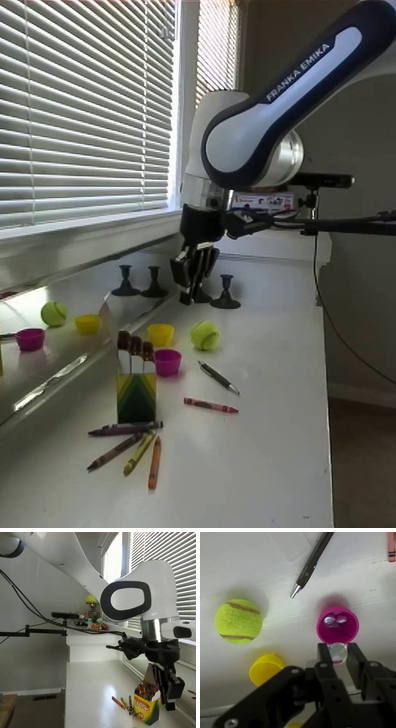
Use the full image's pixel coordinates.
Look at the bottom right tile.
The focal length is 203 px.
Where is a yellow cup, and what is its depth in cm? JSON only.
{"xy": [265, 670], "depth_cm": 35.0}
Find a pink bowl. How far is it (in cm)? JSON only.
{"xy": [336, 633], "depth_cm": 30.7}
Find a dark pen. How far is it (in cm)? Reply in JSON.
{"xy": [312, 563], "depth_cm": 26.6}
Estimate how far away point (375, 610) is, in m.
0.305
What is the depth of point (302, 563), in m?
0.274
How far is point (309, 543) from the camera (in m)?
0.262
